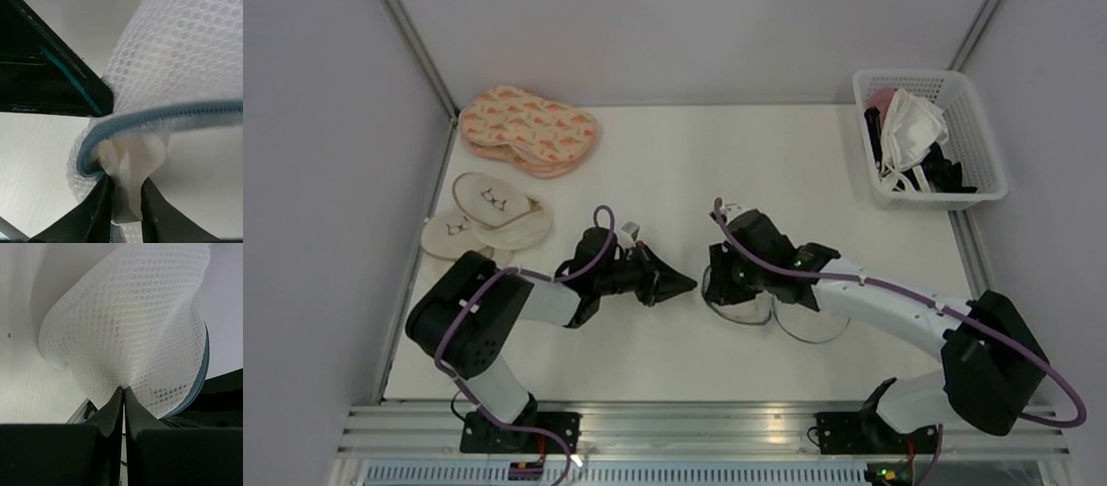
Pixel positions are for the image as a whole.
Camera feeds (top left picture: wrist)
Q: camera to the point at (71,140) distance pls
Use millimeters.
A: 258 mm.
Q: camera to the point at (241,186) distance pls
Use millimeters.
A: 212 mm.
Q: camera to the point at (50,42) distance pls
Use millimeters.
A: 142 mm.
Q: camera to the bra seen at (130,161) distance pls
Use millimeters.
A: 133 mm.
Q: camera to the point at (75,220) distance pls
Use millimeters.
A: 91 mm.
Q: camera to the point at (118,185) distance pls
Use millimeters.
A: 134 mm.
